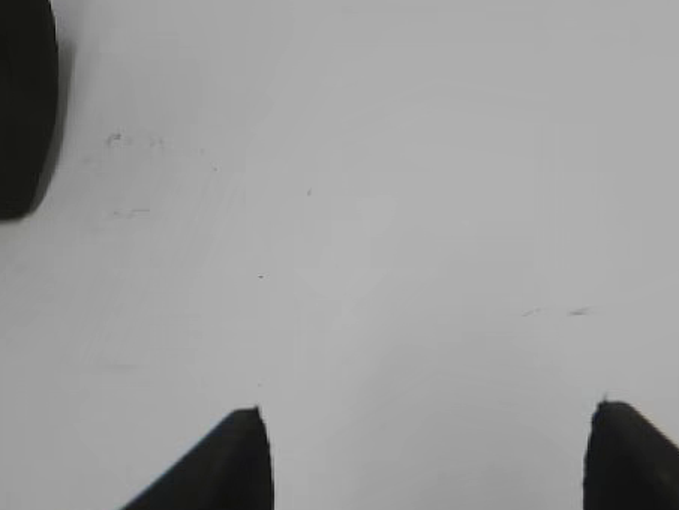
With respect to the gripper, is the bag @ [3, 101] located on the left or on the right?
left
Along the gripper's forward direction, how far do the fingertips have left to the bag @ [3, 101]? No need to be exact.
25 centimetres
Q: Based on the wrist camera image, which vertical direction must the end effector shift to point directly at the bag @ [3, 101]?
up
